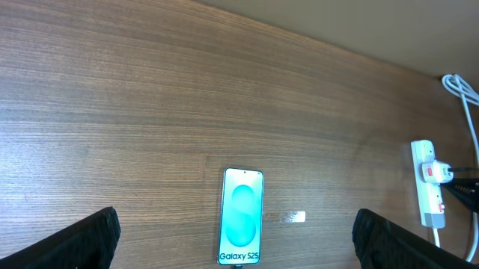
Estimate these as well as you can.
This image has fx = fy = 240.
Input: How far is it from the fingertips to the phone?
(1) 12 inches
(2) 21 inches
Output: (1)
